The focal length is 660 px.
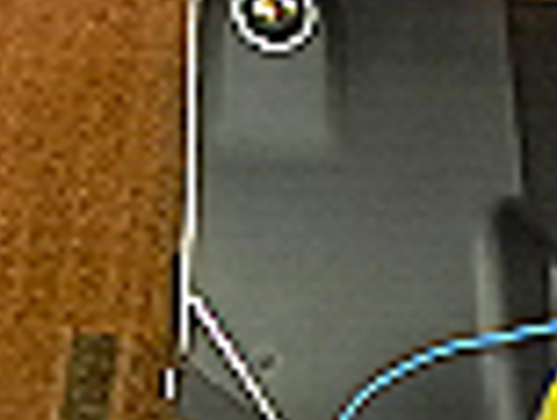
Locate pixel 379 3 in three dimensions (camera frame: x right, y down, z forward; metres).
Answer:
(0.074, -0.150, 0.480)

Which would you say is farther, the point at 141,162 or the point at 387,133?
the point at 141,162

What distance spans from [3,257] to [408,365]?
48.1 cm

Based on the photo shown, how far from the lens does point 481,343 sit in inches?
14.70

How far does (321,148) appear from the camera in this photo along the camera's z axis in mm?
445

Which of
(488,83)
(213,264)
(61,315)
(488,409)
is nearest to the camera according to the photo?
(488,409)

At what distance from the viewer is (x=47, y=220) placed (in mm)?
723

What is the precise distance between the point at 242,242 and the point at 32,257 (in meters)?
0.369

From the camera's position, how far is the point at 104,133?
739 mm

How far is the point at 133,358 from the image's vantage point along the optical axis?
0.703 metres

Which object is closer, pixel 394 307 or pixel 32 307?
pixel 394 307

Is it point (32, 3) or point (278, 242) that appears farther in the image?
point (32, 3)

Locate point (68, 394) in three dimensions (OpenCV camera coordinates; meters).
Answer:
(-0.204, 0.185, 0.697)

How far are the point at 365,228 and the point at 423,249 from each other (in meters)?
0.041

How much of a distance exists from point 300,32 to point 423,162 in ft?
0.399

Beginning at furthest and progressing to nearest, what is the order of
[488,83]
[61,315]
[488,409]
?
[61,315] > [488,83] > [488,409]

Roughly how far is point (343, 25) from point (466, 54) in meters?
0.091

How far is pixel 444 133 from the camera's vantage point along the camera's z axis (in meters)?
0.450

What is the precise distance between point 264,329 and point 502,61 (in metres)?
0.261

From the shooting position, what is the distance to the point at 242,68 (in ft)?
1.499

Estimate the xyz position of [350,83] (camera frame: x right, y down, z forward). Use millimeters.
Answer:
(51, -88, 460)

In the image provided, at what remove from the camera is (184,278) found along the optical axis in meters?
0.415

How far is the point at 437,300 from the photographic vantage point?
409mm
